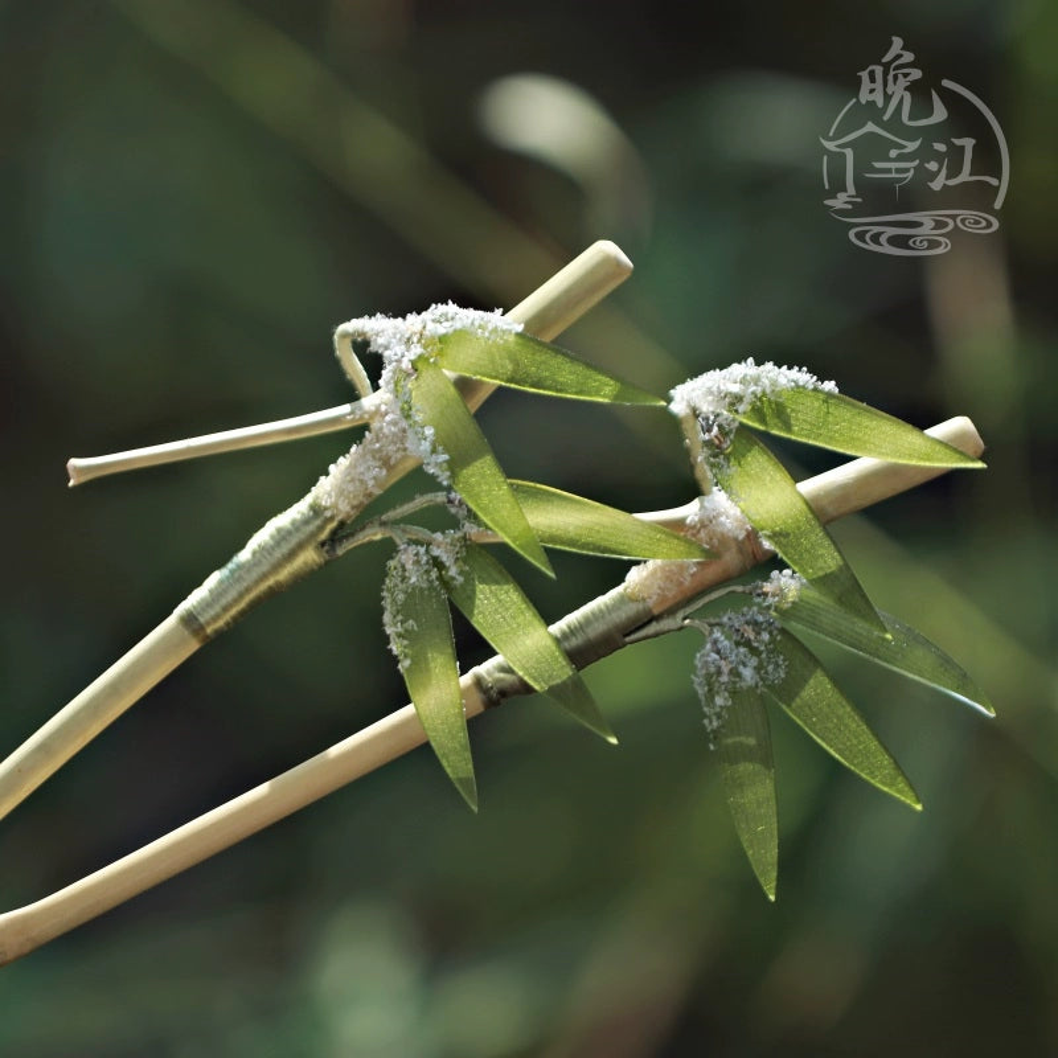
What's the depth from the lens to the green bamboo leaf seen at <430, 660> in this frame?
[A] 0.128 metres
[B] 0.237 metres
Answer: [B] 0.237 metres
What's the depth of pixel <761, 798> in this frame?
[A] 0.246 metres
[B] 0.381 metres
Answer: [A] 0.246 metres
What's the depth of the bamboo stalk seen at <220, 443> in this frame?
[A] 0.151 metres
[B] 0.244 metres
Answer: [B] 0.244 metres
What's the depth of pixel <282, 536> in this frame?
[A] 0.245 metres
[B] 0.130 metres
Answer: [A] 0.245 metres
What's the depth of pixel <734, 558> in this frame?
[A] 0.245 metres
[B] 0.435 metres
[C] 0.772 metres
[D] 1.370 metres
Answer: [A] 0.245 metres
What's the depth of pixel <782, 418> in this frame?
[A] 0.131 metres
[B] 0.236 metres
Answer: [B] 0.236 metres
